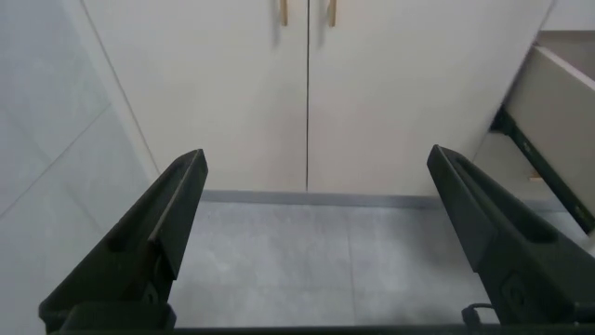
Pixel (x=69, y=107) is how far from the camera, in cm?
The camera is 56.1 centimetres from pixel (x=69, y=107).

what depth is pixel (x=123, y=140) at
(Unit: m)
0.735 metres from the camera.

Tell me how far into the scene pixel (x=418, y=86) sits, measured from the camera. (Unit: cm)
It's about 63.7 centimetres away.

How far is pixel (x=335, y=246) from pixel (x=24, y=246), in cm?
They're about 69.8 centimetres apart.

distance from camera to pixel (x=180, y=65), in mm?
The camera is 622 millimetres from pixel (x=180, y=65).

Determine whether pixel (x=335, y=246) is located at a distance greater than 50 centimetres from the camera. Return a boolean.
true

